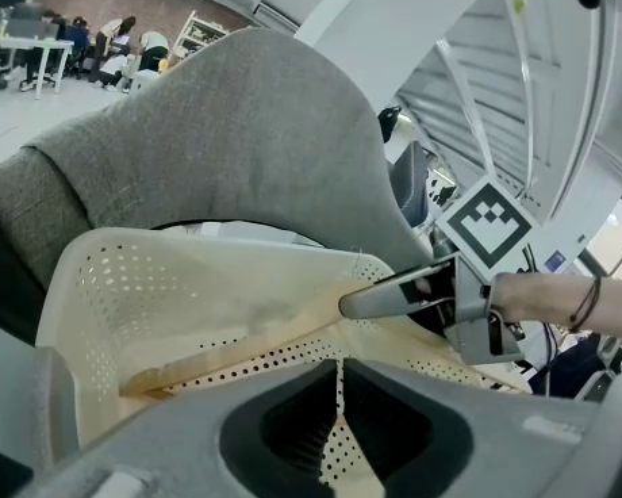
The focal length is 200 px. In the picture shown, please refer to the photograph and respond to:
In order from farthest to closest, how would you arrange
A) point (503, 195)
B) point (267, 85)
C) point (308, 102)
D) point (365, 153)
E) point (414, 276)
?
point (365, 153), point (308, 102), point (267, 85), point (414, 276), point (503, 195)

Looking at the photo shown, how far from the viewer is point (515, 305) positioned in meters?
0.13

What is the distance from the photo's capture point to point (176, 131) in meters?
0.17

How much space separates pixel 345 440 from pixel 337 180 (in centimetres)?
36.9

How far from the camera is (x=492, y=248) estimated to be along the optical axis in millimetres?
117

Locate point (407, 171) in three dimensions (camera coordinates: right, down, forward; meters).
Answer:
(0.244, -0.205, 0.475)

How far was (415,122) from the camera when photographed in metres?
1.15

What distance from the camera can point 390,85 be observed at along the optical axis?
376mm

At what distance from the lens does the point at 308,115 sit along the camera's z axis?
26.5 centimetres

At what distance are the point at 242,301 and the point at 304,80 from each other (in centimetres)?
29.4

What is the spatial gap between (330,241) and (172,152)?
0.27 metres

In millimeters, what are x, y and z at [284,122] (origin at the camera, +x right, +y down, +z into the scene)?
(-39, -171, 257)

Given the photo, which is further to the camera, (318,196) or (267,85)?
(318,196)

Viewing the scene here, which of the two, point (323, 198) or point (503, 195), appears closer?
point (503, 195)

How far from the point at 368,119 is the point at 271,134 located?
158 millimetres

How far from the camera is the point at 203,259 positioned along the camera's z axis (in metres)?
0.17

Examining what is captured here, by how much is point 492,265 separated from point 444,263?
0.133 ft

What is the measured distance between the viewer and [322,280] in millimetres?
276

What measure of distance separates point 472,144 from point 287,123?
3.534 ft

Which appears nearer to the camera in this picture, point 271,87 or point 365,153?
point 271,87

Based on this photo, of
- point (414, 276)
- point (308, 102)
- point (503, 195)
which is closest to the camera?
point (503, 195)

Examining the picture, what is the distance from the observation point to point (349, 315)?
0.21 m

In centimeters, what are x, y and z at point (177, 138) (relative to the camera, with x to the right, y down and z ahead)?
(-12.9, -10.5, 17.1)
